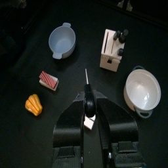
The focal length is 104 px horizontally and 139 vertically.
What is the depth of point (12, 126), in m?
0.425
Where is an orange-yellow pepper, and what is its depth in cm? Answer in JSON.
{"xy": [33, 103], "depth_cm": 40.9}
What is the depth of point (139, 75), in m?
0.403
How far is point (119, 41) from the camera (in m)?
0.340
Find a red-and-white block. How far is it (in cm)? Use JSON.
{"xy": [48, 80], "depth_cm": 44.3}
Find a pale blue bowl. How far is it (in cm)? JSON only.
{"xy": [60, 40], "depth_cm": 51.6}
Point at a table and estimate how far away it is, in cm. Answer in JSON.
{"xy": [26, 62], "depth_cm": 52.6}
